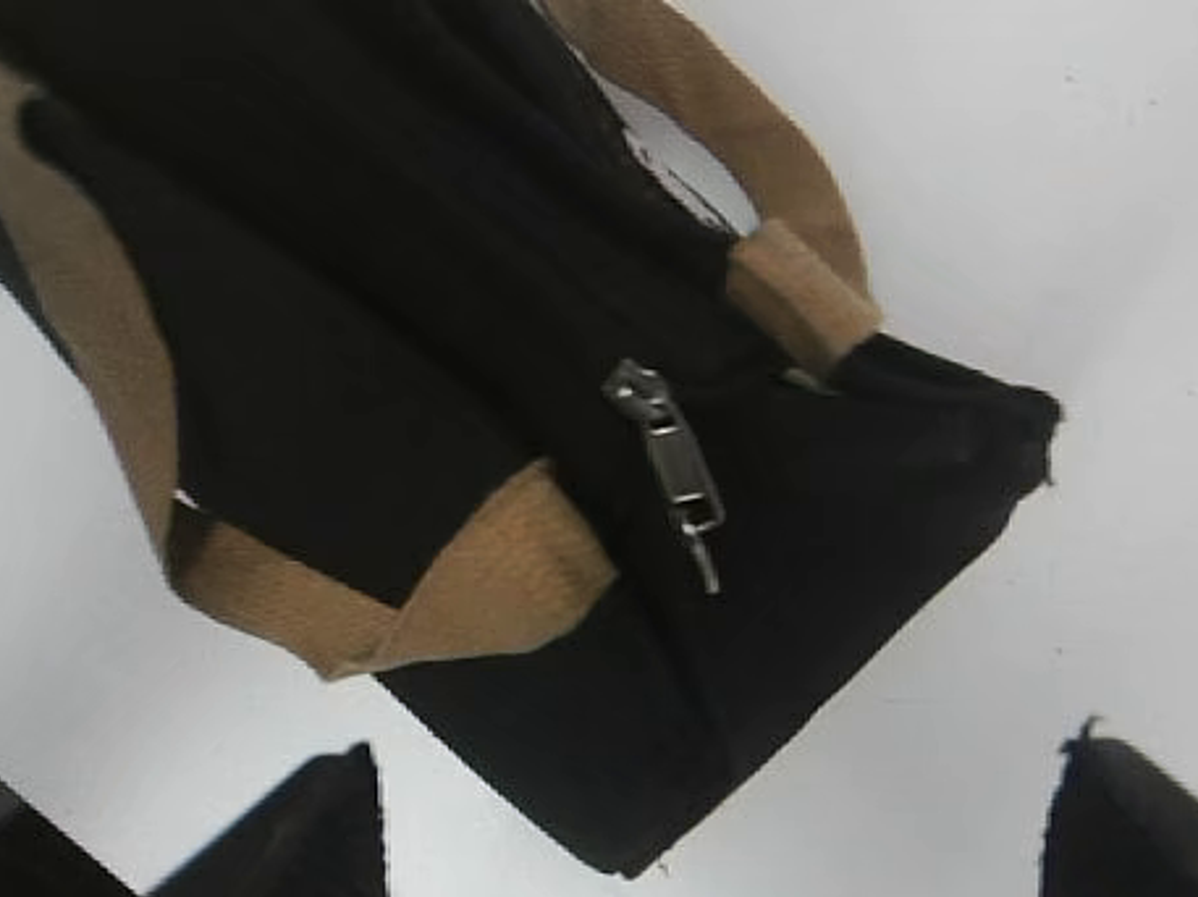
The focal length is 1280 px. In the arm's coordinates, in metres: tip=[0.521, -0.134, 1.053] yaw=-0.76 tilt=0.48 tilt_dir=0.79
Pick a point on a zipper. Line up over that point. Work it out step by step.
Zipper: at (635, 392)
Going straight down, the gripper lands at: (696, 716)
Gap right in the image ≈ -0.012 m
Gap up in the image ≈ 0.065 m
Image right, in the arm's axes = (cos(yaw), sin(yaw)) = (cos(-0.76), sin(-0.76)) = (0.725, -0.689)
Image up, in the arm's axes = (-sin(yaw), cos(yaw)) = (0.689, 0.725)
Move = gap right × image right + gap up × image up = -0.012 × (0.725, -0.689) + 0.065 × (0.689, 0.725) = (0.036, 0.055) m
Target = tip + move = (0.521, -0.134) + (0.036, 0.055) = (0.557, -0.079) m
Distance to move = √(0.036² + 0.055²) = 0.066 m
Lined up before moving (within 0.02 m)? 0.066 ≥ 0.02, so no
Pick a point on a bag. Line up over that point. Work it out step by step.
Bag: at (263, 234)
Going straight down, the gripper lands at: (696, 716)
Gap right in the image ≈ -0.083 m
Gap up in the image ≈ 0.099 m
Image right, in the arm's axes = (cos(yaw), sin(yaw)) = (cos(-0.76), sin(-0.76)) = (0.725, -0.689)
Image up, in the arm's axes = (-sin(yaw), cos(yaw)) = (0.689, 0.725)
Move = gap right × image right + gap up × image up = -0.083 × (0.725, -0.689) + 0.099 × (0.689, 0.725) = (0.008, 0.129) m
Target = tip + move = (0.521, -0.134) + (0.008, 0.129) = (0.529, -0.005) m
Distance to move = √(0.008² + 0.129²) = 0.129 m
Lined up before moving (within 0.02 m)? 0.129 ≥ 0.02, so no
